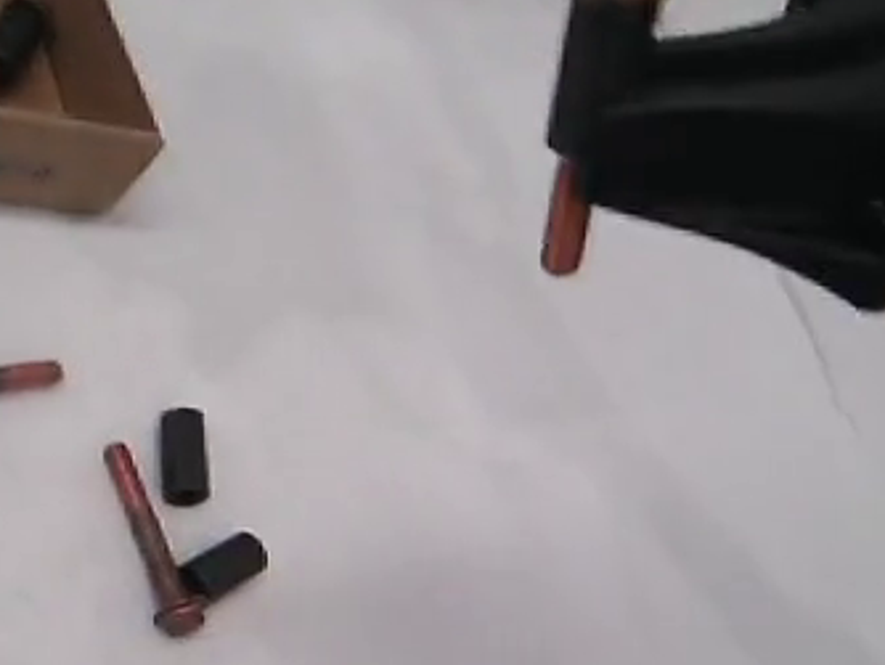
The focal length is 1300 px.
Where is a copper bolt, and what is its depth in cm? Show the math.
Position in the image: (176, 605)
Opposite edges: (128, 449), (185, 634)
Size in pixels = √((185 - 128)² + (634 - 449)²) = 194 px
Real size ≈ 7.3 cm
Distance from the camera = focal length · real size / size in pixels = 1300 · 7.3 / 194 = 48.9 cm
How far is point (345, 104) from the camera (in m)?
0.682
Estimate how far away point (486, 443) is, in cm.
63.3
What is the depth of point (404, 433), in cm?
59.8
